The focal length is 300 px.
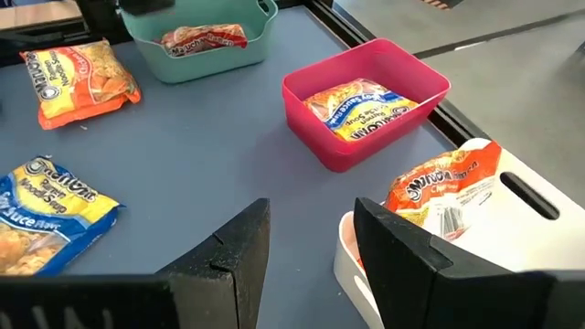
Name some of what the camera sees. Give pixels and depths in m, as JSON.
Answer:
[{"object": "white bin", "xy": [512, 228], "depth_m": 0.294}, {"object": "red bin", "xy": [336, 150], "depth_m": 0.322}]

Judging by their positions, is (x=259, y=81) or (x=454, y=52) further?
(x=454, y=52)

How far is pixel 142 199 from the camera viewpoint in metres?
0.319

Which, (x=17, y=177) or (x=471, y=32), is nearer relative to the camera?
(x=17, y=177)

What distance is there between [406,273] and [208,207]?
27.5cm

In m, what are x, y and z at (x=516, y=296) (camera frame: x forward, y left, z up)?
(0.041, -0.031, -0.018)

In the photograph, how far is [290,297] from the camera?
27.1 centimetres

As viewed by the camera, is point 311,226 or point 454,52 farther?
point 454,52

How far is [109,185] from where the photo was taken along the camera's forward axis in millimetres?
327

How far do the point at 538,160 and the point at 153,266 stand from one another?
188.0cm

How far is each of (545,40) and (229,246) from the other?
3062 mm

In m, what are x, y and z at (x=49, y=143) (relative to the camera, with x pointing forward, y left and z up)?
(0.356, 0.291, 0.023)

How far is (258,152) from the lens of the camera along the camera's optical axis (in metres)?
0.368

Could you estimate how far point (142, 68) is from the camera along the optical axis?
45.1cm

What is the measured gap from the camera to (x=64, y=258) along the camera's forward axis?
0.850 ft

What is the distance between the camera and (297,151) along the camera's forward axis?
14.70 inches

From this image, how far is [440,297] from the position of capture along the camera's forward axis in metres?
0.057

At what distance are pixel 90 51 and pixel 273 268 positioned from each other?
0.380 meters
